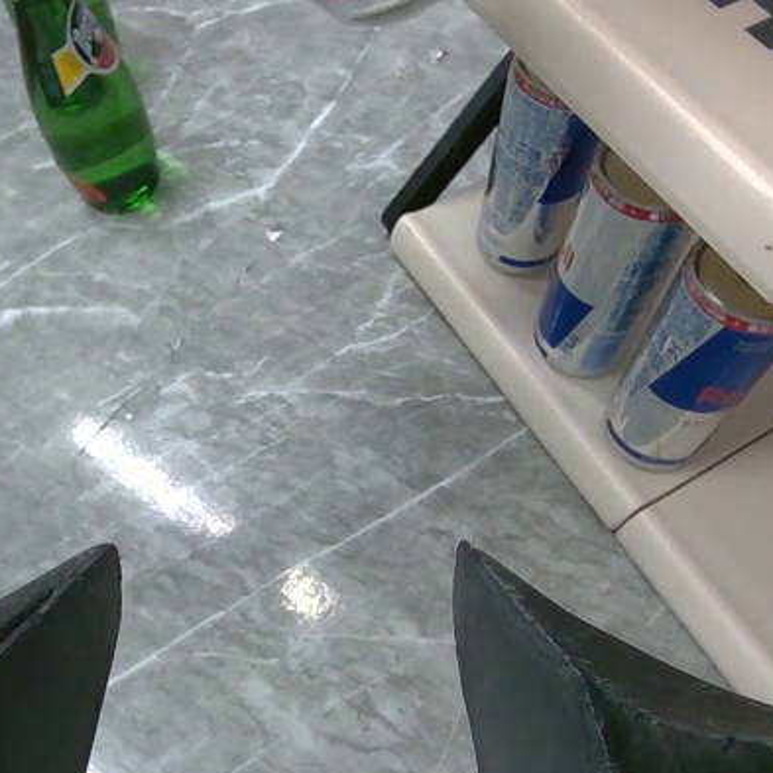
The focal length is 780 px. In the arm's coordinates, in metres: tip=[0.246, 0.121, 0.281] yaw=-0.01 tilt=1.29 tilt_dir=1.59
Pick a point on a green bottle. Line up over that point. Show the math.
Green bottle: at (83, 93)
Spot straight below the gripper: (358, 719)
Error right in the picture ≈ -0.150 m
Error up in the picture ≈ 0.345 m
Picture right, in the arm's axes = (cos(yaw), sin(yaw)) = (cos(-0.01), sin(-0.01)) = (1.000, -0.010)
Picture up, in the arm's axes = (-sin(yaw), cos(yaw)) = (0.010, 1.000)
Move = error right × picture right + error up × picture up = -0.150 × (1.000, -0.010) + 0.345 × (0.010, 1.000) = (-0.147, 0.346) m
New position = tip + move = (0.246, 0.121) + (-0.147, 0.346) = (0.099, 0.467) m
Distance to move = √((-0.147)² + 0.346²) = 0.376 m
Lined up already (within 0.02 m)? 0.376 ≥ 0.02, so no
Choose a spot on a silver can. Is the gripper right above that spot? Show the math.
Silver can: at (541, 152)
Spot straight below the gripper: (358, 719)
Error right in the picture ≈ 0.101 m
Error up in the picture ≈ 0.251 m
Picture right, in the arm's axes = (cos(yaw), sin(yaw)) = (cos(-0.01), sin(-0.01)) = (1.000, -0.010)
Picture up, in the arm's axes = (-sin(yaw), cos(yaw)) = (0.010, 1.000)
Move = error right × picture right + error up × picture up = 0.101 × (1.000, -0.010) + 0.251 × (0.010, 1.000) = (0.104, 0.250) m
New position = tip + move = (0.246, 0.121) + (0.104, 0.250) = (0.350, 0.371) m
Distance to move = √(0.104² + 0.250²) = 0.271 m
Lined up (within 0.02 m)? 0.271 ≥ 0.02, so no
